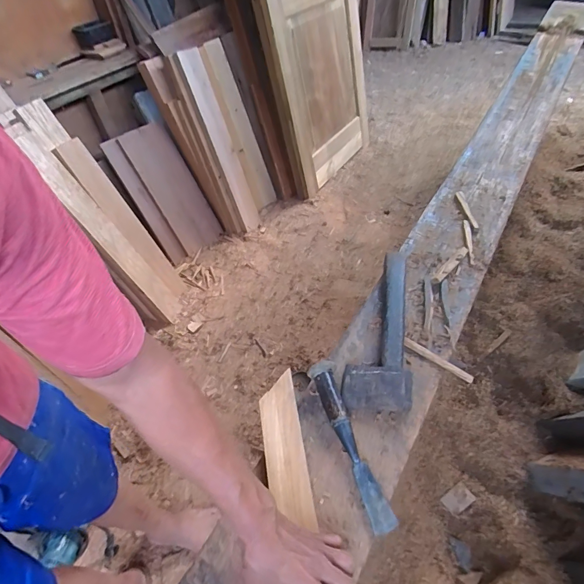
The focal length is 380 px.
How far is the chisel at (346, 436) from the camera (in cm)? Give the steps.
Edge pixels: (318, 363), (388, 533)
Real size: about 26.9 cm
Apparent size = sqrt((388 - 318)^2 + (533 - 363)^2) = 184 px
Depth = focal length * real size / apparent size = 380 * 26.9 / 184 = 55.6 cm
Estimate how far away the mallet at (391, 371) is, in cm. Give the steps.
Edge pixels: (388, 253), (388, 411)
Real size: about 28.9 cm
Apparent size = 411 - 253 = 158 px
Depth = focal length * real size / apparent size = 380 * 28.9 / 158 = 69.5 cm
